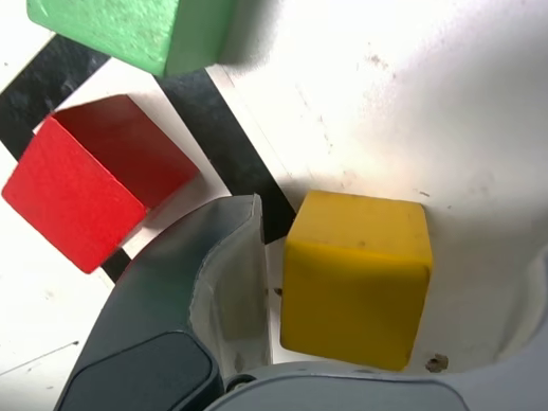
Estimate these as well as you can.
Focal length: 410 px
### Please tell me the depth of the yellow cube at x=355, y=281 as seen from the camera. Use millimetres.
113

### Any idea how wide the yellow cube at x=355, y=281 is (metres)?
0.039

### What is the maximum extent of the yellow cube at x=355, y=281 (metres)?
0.055

